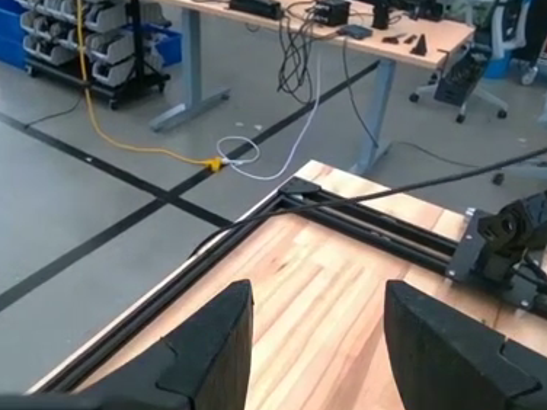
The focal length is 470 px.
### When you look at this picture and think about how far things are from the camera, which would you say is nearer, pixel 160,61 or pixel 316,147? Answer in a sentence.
Out of pixel 160,61 and pixel 316,147, closest to the camera is pixel 316,147.

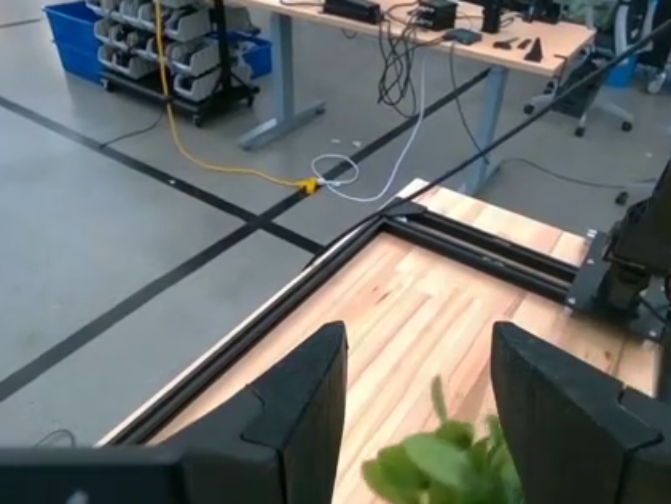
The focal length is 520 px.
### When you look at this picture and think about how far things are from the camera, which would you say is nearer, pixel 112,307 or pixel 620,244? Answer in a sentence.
Out of pixel 112,307 and pixel 620,244, closest to the camera is pixel 620,244.

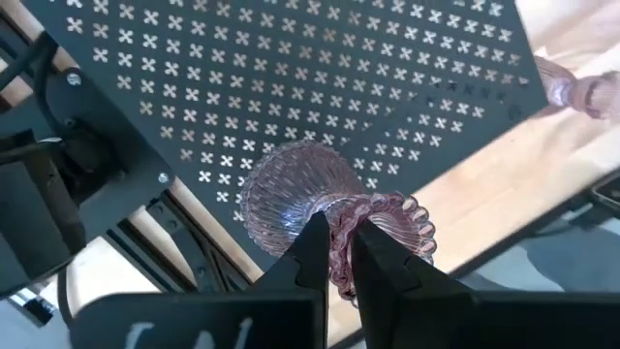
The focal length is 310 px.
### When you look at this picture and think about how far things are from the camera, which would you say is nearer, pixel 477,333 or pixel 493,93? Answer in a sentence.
Out of pixel 477,333 and pixel 493,93, closest to the camera is pixel 477,333.

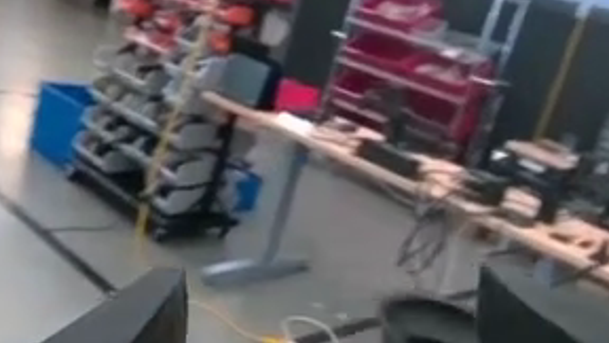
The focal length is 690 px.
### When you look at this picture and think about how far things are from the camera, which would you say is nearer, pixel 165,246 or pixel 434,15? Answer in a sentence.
Out of pixel 165,246 and pixel 434,15, closest to the camera is pixel 165,246.

